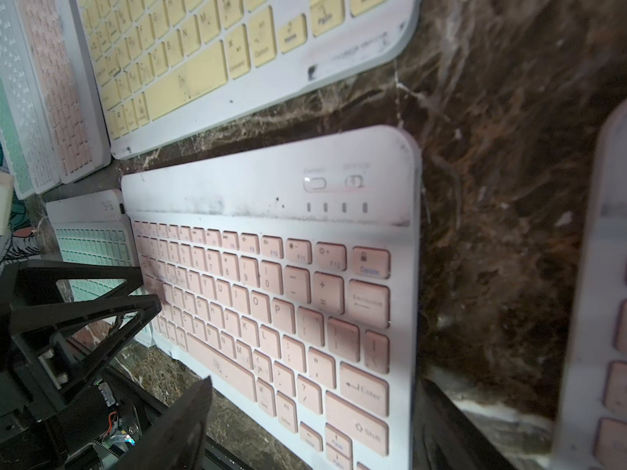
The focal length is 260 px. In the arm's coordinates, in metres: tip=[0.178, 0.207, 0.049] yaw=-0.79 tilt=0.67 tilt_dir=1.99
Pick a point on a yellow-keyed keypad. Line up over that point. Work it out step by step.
Yellow-keyed keypad: at (292, 33)
Where the gripper would land: (342, 357)
Gap right in the image ≈ -0.032 m
Gap up in the image ≈ 0.123 m
Image right, in the arm's axes = (cos(yaw), sin(yaw)) = (cos(-0.79), sin(-0.79)) = (0.704, -0.710)
Image up, in the arm's axes = (-sin(yaw), cos(yaw)) = (0.710, 0.704)
Move = gap right * image right + gap up * image up = -0.032 * (0.704, -0.710) + 0.123 * (0.710, 0.704) = (0.065, 0.109) m
Target = tip + move = (0.178, 0.207) + (0.065, 0.109) = (0.243, 0.316) m
Distance to move = sqrt(0.065^2 + 0.109^2) = 0.127 m
Lined up to begin with (within 0.02 m)? 0.127 >= 0.02, so no
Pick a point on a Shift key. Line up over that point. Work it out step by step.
Shift key: at (357, 423)
Where the gripper would land: (342, 357)
Gap right in the image ≈ 0.009 m
Gap up in the image ≈ -0.027 m
Image right, in the arm's axes = (cos(yaw), sin(yaw)) = (cos(-0.79), sin(-0.79)) = (0.704, -0.710)
Image up, in the arm's axes = (-sin(yaw), cos(yaw)) = (0.710, 0.704)
Move = gap right * image right + gap up * image up = 0.009 * (0.704, -0.710) + (-0.027) * (0.710, 0.704) = (-0.013, -0.025) m
Target = tip + move = (0.178, 0.207) + (-0.013, -0.025) = (0.165, 0.182) m
Distance to move = sqrt((-0.013)^2 + (-0.025)^2) = 0.028 m
Lined up to begin with (within 0.02 m)? 0.028 >= 0.02, so no
